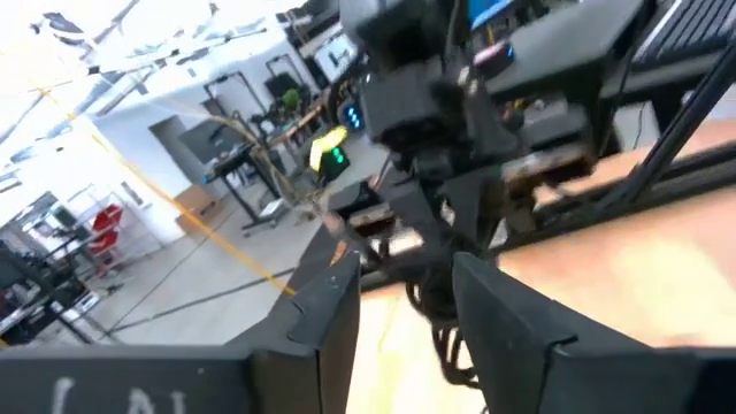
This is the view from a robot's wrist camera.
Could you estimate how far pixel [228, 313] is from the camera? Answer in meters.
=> 3.062 m or so.
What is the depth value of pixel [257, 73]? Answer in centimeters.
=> About 528.6 cm.
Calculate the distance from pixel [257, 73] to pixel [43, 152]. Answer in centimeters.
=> ~294.6 cm
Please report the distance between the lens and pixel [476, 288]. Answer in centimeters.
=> The depth is 8.4 cm.
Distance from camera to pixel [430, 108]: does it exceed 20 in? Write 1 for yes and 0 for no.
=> 0
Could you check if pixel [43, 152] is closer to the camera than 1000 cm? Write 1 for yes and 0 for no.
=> 1
